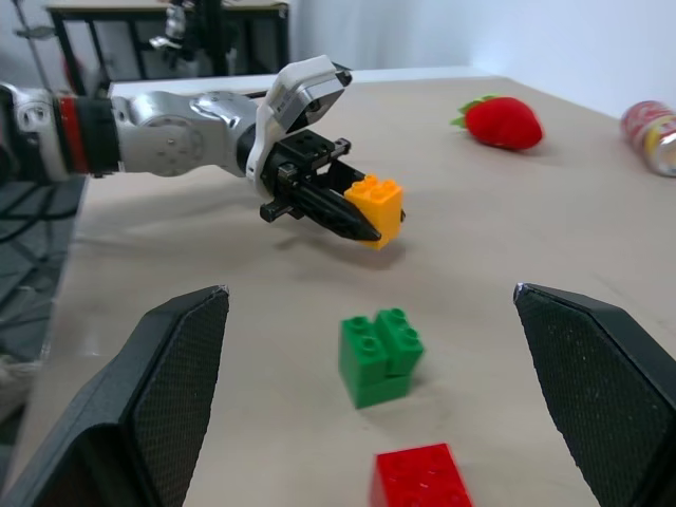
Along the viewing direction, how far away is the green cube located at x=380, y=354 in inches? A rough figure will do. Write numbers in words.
eight inches
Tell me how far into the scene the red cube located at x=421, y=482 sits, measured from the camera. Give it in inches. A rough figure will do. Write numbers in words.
six inches
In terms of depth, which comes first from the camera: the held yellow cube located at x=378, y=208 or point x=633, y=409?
point x=633, y=409
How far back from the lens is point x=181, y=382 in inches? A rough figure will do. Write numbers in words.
three inches
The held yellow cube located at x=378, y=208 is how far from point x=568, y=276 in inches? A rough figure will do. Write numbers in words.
six inches
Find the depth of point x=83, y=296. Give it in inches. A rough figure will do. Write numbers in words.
eleven inches
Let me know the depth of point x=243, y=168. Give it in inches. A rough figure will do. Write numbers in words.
thirteen inches
